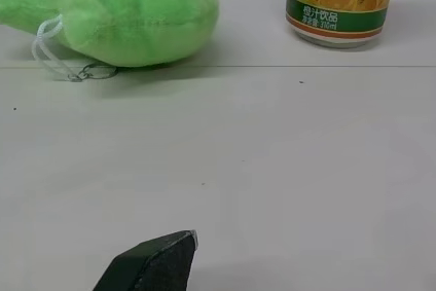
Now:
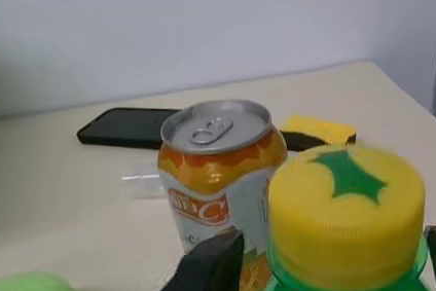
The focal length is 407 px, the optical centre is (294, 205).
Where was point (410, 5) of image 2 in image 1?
out of view
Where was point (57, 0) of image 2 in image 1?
out of view
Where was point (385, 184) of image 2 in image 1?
out of view
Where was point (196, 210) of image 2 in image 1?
out of view
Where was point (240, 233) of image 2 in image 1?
on the gripper
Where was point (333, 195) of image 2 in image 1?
out of view
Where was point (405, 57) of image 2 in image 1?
out of view
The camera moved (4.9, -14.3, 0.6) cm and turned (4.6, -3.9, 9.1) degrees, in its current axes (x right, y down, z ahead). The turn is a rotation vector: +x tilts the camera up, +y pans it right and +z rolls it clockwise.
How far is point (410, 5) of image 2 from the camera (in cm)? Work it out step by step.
Same point in image 1: out of view, so can't triangulate
Depth ~ 57.6 cm
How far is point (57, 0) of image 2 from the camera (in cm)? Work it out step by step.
Same point in image 1: out of view, so can't triangulate
Depth ~ 48.6 cm
